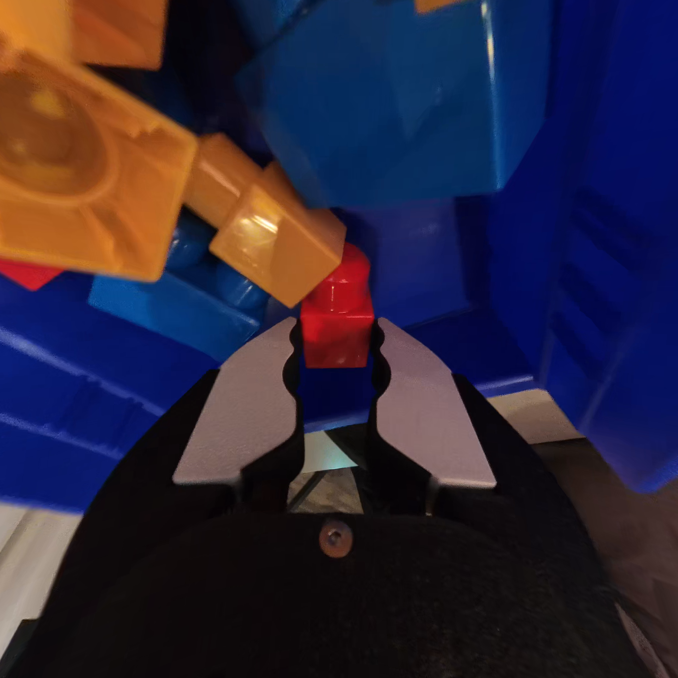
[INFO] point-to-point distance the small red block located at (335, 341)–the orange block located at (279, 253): 2 in.
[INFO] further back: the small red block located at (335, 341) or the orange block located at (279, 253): The small red block.
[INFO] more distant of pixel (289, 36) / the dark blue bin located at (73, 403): The dark blue bin located at (73, 403).
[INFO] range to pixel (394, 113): 2 in.
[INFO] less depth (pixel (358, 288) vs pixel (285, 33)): Pixel (285, 33).
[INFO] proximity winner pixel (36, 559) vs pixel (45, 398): Pixel (45, 398).
